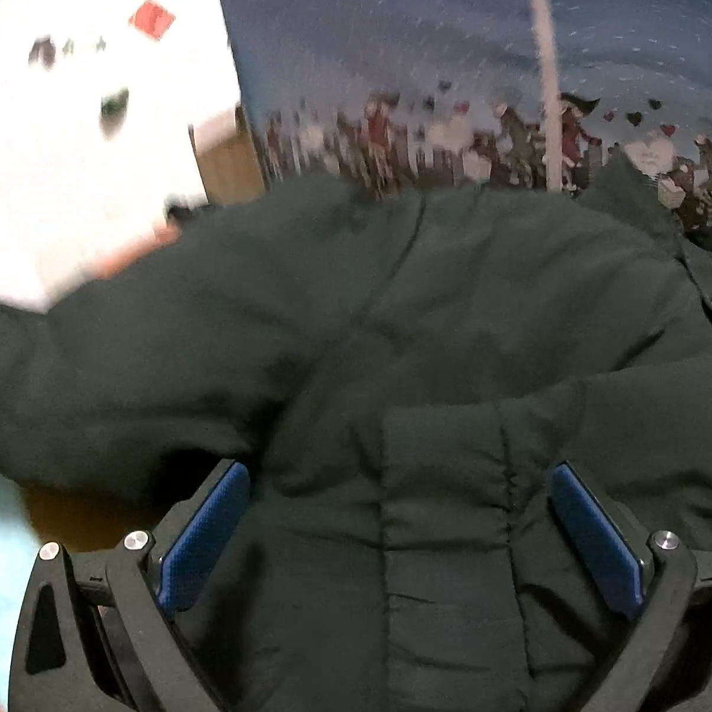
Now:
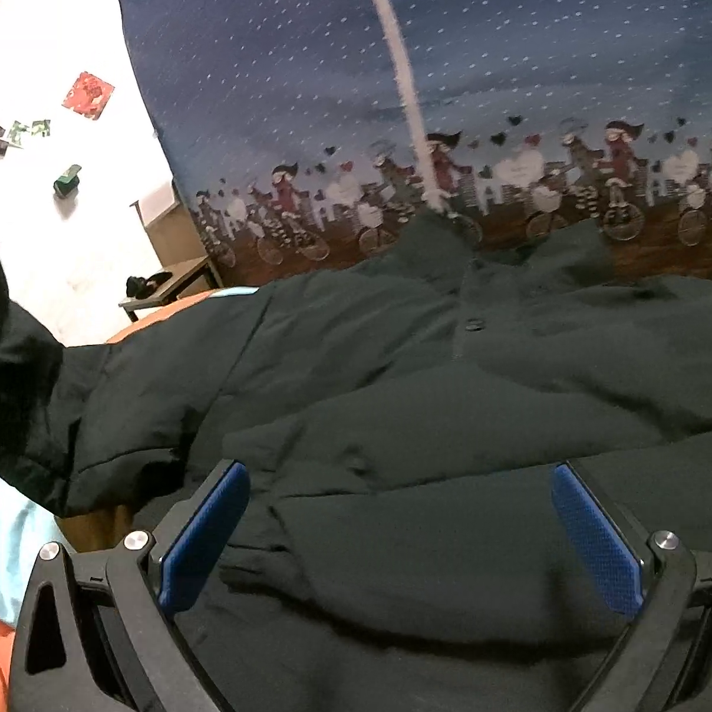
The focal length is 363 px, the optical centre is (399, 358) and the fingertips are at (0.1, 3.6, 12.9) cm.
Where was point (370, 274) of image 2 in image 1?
[579, 204]
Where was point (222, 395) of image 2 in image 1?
[360, 335]
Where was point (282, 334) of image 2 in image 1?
[470, 254]
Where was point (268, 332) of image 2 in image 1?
[442, 247]
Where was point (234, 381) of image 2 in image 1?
[383, 313]
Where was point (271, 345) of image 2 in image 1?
[452, 267]
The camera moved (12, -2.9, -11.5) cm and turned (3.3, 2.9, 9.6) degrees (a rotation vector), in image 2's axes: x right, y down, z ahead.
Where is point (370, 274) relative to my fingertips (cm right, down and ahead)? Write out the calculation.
Match in image 1: (579, 204)
Lens distortion: too large to triangulate
Estimated depth ≈ 34.1 cm
Right of the camera = (x - centre x) · depth / focal length = (370 - 399) · 34.1 / 363 = -2.7 cm
Down from the camera = (y - centre y) · depth / focal length = (274 - 358) · 34.1 / 363 = -7.9 cm
From the fingertips = (right, down, depth) - fingertips = (-2.7, -7.9, 34.1) - (0.1, 3.6, 12.9) = (-2.8, -11.5, 21.2) cm
If I closed now, would that point be between the fingertips? no
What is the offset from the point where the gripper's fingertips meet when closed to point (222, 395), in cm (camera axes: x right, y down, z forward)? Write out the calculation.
Match in image 1: (360, 335)
Lens distortion: too large to triangulate
Estimated depth ≈ 27.3 cm
Right of the camera ≈ -14.6 cm
Down from the camera ≈ 3.1 cm
From the fingertips = (right, down, depth) - fingertips = (-14.6, 3.1, 27.3) - (0.1, 3.6, 12.9) = (-14.7, -0.5, 14.4) cm
If I closed now, would that point be between the fingertips? no
